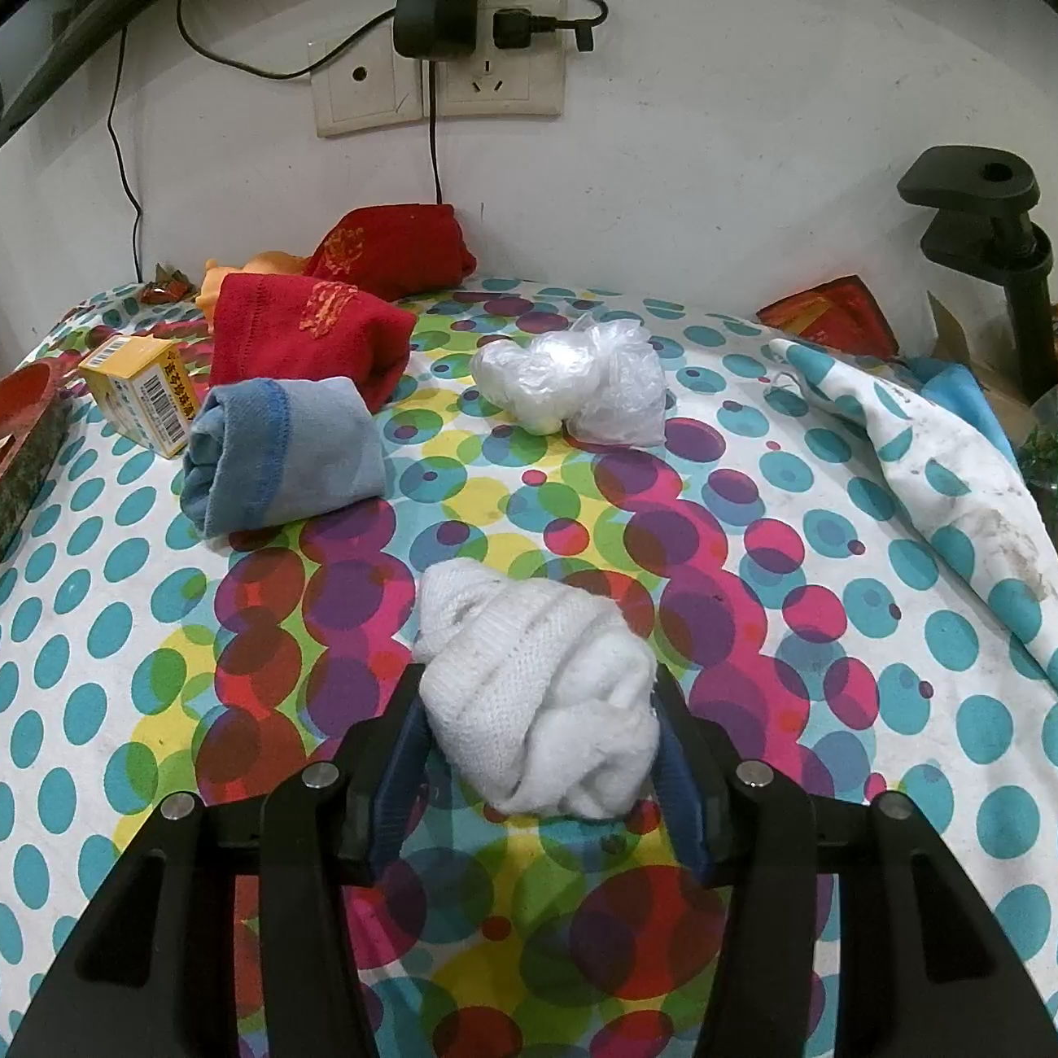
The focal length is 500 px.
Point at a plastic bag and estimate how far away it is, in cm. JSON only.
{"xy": [596, 376], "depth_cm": 16.7}
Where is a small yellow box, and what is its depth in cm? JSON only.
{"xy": [135, 376], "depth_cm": 16.0}
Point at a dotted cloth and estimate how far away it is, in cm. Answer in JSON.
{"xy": [126, 662], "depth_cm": 12.9}
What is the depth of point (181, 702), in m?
0.122
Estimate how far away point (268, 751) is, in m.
0.116
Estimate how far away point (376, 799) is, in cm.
7.1
